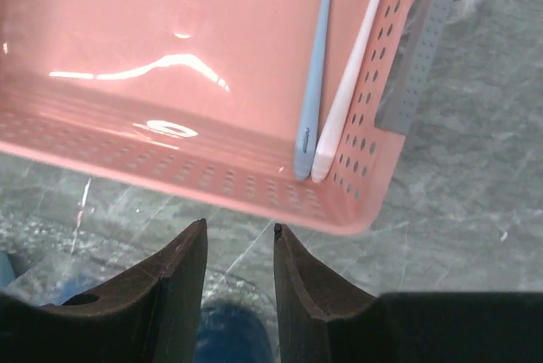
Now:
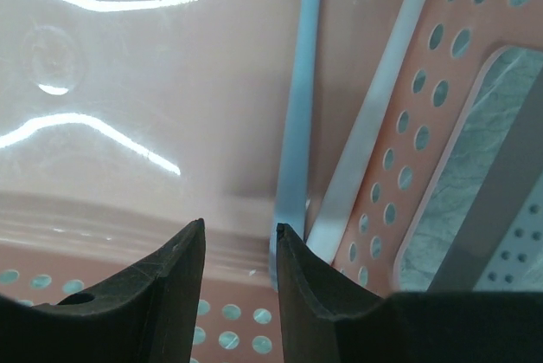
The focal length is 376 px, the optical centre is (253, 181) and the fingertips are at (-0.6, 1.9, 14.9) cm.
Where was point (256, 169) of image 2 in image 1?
[290, 93]
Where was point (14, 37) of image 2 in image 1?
[167, 4]
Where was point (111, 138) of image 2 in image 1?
[205, 70]
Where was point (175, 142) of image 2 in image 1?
[244, 74]
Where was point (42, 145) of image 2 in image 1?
[164, 70]
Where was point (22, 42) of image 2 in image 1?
[171, 7]
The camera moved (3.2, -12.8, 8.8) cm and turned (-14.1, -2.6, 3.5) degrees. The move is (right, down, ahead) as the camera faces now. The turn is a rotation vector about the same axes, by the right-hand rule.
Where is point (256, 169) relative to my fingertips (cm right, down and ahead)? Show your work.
Match in image 1: (290, 93)
Lens distortion: small
Corrected for the turn = (290, 93) rotated by (14.1, 2.6, -3.5) degrees = (303, -17)
Disparity in y = -17 - 169 = -186 px
Pixels from centre = -17 - 181 = -198 px
Depth = (focal length × move down - pixels from centre × move ahead) / disparity = (376 × (-12.8) - (-198) × 8.8) / (-186) = (-4812.8 - (-1742.4)) / (-186) = -3070.4 / (-186) = 16.5 cm
Right of the camera = (x - centre x) × depth / focal length = (256 - 253) × 16.5 / 376 = 0.1 cm
Down from the camera = (y - centre y) × depth / focal length = (169 - 181) × 16.5 / 376 = -0.5 cm
From the fingertips = (right, down, depth) - fingertips = (0.1, -0.5, 16.5) - (-0.6, 1.9, 14.9) = (0.7, -2.4, 1.6) cm
Between the fingers? no
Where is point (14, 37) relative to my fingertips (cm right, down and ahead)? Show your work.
Match in image 1: (167, 4)
Lens distortion: small
Corrected for the turn = (167, 4) rotated by (14.1, 2.6, -3.5) degrees = (157, -117)
Disparity in y = -117 - 37 = -154 px
Pixels from centre = -117 - 181 = -298 px
Depth = (focal length × move down - pixels from centre × move ahead) / disparity = (376 × (-12.8) - (-298) × 8.8) / (-154) = (-4812.8 - (-2622.4)) / (-154) = -2190.4 / (-154) = 14.2 cm
Right of the camera = (x - centre x) × depth / focal length = (14 - 253) × 14.2 / 376 = -9.0 cm
Down from the camera = (y - centre y) × depth / focal length = (37 - 181) × 14.2 / 376 = -5.4 cm
From the fingertips = (right, down, depth) - fingertips = (-9.0, -5.4, 14.2) - (-0.6, 1.9, 14.9) = (-8.4, -7.3, -0.7) cm
Between the fingers? no
